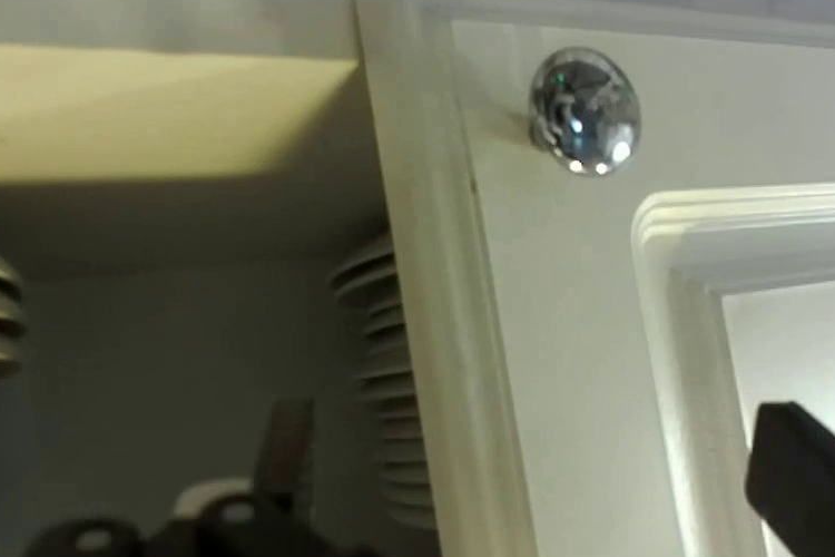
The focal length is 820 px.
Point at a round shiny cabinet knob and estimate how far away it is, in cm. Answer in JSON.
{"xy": [583, 113], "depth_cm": 18.4}
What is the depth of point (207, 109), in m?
0.22
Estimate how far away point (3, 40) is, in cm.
16.6
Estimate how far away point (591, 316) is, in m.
0.20
